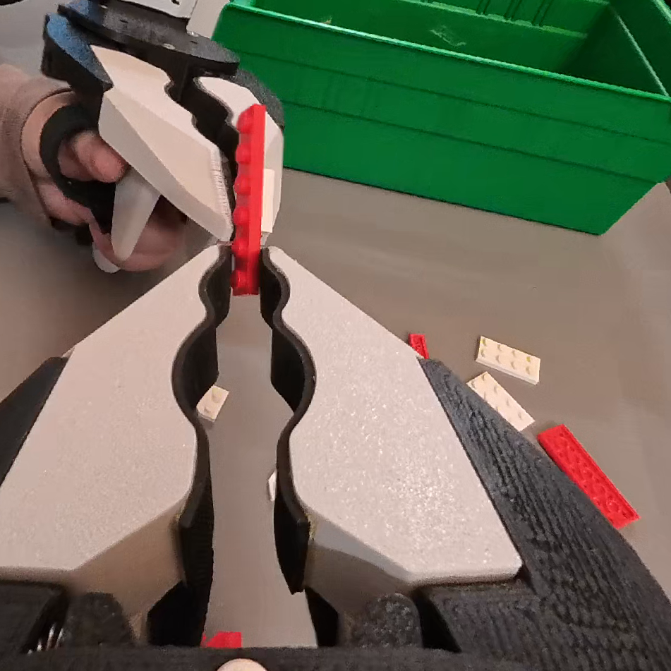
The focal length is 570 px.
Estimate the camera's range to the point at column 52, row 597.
6.0 centimeters
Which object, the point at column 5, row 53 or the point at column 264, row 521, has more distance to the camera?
the point at column 5, row 53
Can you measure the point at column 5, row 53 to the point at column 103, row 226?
29.2 centimeters
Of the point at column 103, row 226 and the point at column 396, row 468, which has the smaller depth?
the point at column 396, row 468
